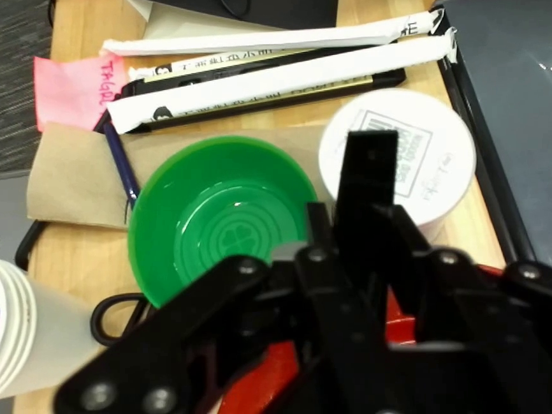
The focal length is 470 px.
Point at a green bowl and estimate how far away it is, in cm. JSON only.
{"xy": [220, 208], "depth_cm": 32.9}
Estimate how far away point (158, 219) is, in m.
0.309
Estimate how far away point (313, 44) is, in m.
0.349
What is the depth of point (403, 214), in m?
0.157
